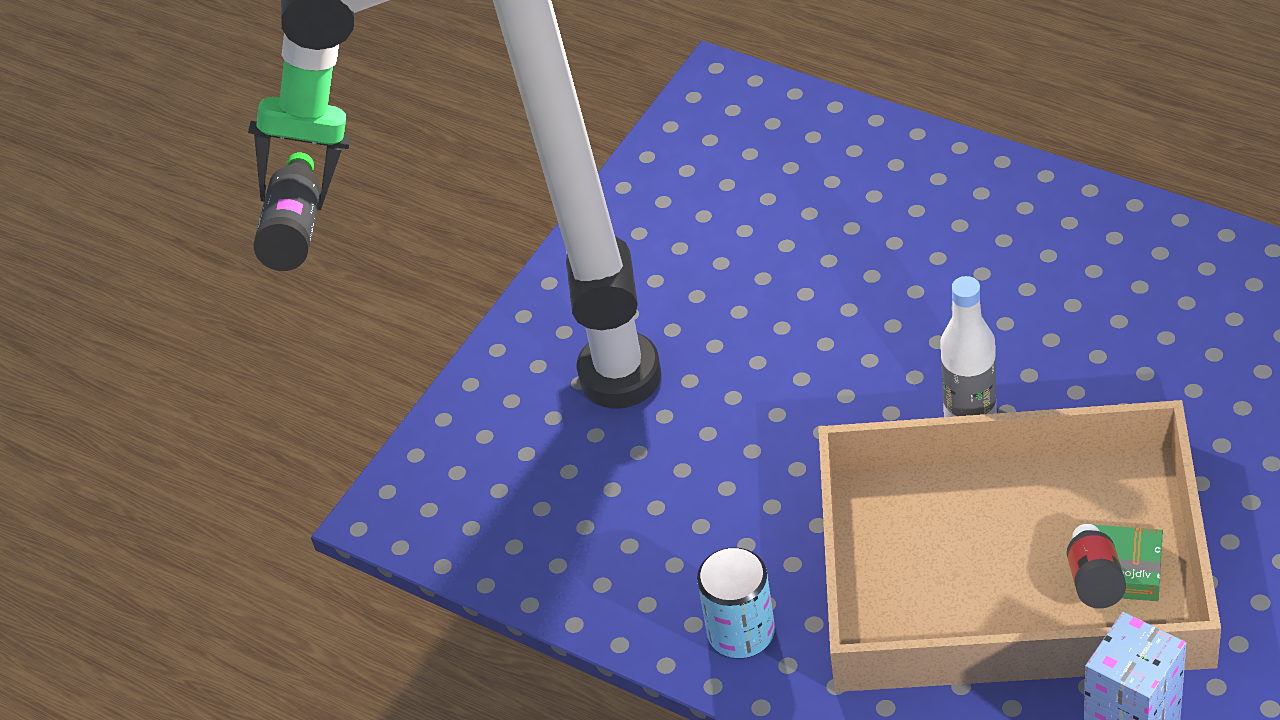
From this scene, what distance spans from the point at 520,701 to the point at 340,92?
131.1 cm

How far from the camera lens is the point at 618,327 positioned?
288.7 cm

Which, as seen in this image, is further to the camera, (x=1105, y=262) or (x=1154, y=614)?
(x=1105, y=262)

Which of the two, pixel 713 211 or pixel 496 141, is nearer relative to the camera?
pixel 713 211

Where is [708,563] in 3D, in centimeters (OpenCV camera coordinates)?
(7.2, 21.5, 267.6)

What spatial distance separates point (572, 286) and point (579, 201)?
14.9 cm

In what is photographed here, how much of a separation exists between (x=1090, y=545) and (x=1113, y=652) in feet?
0.75

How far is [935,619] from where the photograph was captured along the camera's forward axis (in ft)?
8.94

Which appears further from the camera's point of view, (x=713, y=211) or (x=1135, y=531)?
(x=713, y=211)

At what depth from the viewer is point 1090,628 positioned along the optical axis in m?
2.69

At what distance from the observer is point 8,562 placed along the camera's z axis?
3.81 meters

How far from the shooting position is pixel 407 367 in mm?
3966

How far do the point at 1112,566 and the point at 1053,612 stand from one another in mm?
124

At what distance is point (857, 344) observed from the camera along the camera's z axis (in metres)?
2.99

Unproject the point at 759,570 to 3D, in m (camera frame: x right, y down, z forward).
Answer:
(0.126, 0.221, 2.662)

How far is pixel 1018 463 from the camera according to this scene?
111.92 inches

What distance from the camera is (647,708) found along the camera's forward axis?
11.527ft

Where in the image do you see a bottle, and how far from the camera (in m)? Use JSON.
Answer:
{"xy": [288, 215], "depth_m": 2.643}
